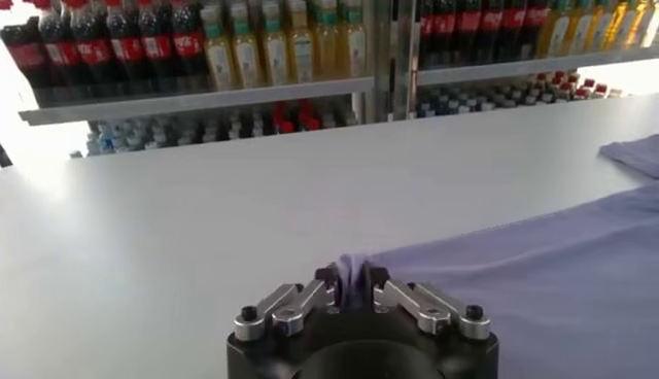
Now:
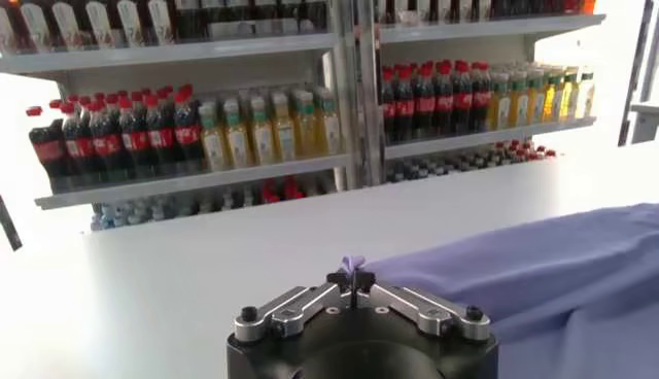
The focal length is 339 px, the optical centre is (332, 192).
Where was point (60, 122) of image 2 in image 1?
[36, 19]
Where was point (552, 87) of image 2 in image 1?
[623, 5]
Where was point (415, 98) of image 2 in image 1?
[457, 12]
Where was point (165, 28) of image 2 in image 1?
out of view
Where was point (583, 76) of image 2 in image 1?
out of view
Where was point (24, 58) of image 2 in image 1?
out of view
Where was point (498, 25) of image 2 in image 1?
out of view
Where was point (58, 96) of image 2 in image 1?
out of view
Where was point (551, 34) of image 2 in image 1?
out of view
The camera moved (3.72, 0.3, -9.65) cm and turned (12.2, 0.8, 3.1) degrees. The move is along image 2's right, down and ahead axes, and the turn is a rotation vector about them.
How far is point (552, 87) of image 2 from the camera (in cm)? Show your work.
Same point in image 1: (623, 5)
Lens distortion: small
Corrected for the turn = (623, 5) rotated by (-12.2, -0.8, -3.1) degrees = (582, 79)
Shift in x = 582 - 552 = 30 px
Pixels from centre = 582 - 332 = 250 px
Depth = (focal length * move right - pixels from centre * move ahead) / shift = (339 * 3.72 - 250 * (-9.65)) / 30 = (1261.08 - (-2412.5)) / 30 = 3673.58 / 30 = 122.5 cm
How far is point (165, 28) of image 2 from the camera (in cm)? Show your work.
Same point in image 1: out of view, so can't triangulate
Depth ≈ 91.5 cm
